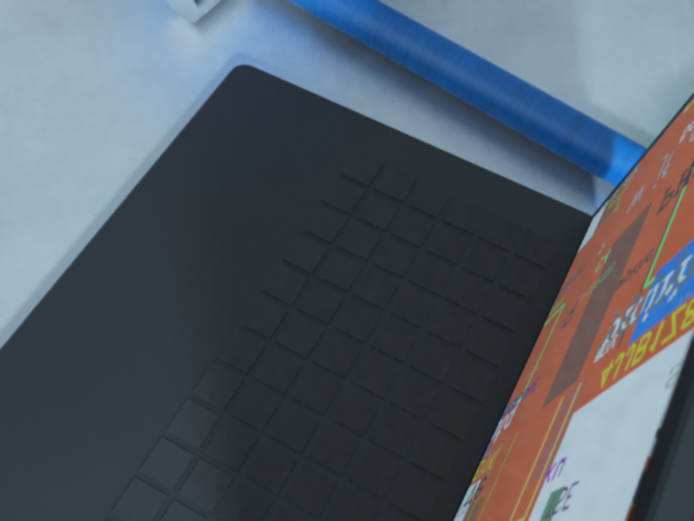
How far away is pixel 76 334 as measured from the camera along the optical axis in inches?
14.07

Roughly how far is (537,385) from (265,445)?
0.115m

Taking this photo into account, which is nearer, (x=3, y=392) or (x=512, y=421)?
(x=512, y=421)

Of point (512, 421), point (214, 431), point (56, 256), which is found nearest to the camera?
point (512, 421)

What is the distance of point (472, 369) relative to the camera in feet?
1.161

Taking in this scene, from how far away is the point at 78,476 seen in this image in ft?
1.072

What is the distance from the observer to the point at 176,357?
1.159ft

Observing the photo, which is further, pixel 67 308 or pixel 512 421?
pixel 67 308

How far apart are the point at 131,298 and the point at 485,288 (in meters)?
0.163

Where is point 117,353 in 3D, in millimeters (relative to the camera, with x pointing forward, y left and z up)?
(353, 101, -41)

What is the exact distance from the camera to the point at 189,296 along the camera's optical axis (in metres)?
0.368

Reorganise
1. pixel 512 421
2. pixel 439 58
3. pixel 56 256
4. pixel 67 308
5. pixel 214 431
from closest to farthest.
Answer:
pixel 512 421 → pixel 214 431 → pixel 67 308 → pixel 56 256 → pixel 439 58

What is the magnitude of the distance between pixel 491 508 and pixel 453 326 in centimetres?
11.5

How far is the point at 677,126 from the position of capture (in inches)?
12.00

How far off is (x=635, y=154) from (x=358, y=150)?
138mm

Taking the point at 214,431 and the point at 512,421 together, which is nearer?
the point at 512,421

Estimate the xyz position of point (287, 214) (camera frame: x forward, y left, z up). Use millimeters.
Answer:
(392, 29, 22)

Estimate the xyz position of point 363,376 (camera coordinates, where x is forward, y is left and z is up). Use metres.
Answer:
(0.351, -0.007, -0.051)

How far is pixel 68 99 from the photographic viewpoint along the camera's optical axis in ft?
1.439

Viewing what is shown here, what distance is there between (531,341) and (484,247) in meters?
0.051

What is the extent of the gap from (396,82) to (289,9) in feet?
0.273

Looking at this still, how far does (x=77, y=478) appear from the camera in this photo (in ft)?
1.070

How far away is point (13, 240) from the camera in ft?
1.292
